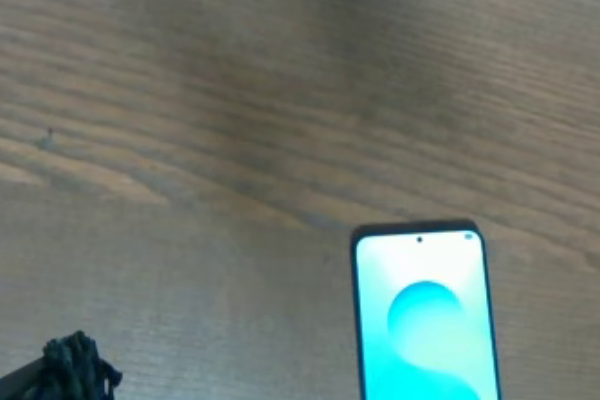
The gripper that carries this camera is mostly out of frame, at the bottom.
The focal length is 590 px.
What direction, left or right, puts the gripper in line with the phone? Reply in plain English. Relative to my fingers, the phone is on my right.
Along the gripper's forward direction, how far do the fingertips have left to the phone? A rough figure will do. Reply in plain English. The phone lies ahead of the gripper tips, along the gripper axis, by 7 in.
